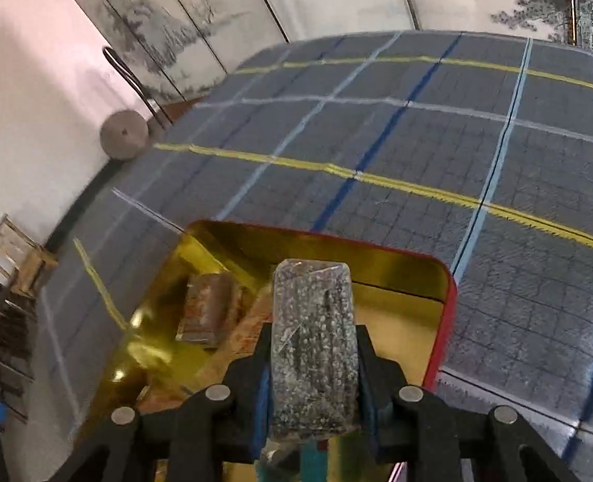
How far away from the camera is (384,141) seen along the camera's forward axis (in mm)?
258

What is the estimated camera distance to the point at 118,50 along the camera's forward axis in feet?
5.303

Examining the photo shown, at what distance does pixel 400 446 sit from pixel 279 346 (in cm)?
4.8

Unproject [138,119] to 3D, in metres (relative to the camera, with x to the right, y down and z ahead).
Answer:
(-1.461, -1.118, 2.507)

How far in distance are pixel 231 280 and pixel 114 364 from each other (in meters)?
0.101

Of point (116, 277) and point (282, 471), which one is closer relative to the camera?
point (282, 471)

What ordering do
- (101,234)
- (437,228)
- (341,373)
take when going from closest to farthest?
1. (341,373)
2. (437,228)
3. (101,234)

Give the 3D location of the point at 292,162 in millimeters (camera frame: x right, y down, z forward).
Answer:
(-4, -74, 294)

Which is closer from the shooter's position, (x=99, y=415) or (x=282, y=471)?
(x=282, y=471)

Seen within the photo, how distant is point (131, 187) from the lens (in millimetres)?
446

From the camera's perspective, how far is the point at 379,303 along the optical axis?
17.5 cm

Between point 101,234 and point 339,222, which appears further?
point 101,234

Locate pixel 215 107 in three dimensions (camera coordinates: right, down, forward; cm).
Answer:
(-13.7, -22.4, 48.7)

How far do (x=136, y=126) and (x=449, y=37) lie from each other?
282.7cm

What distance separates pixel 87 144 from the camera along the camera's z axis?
2.348m

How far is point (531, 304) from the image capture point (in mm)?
133

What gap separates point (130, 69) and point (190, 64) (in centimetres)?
70.5

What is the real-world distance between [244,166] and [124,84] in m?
2.906

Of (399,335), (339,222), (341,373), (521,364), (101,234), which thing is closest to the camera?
(341,373)

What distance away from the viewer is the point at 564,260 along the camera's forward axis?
135 millimetres

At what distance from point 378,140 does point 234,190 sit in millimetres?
145

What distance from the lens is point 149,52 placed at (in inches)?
58.95

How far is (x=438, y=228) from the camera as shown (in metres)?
0.187
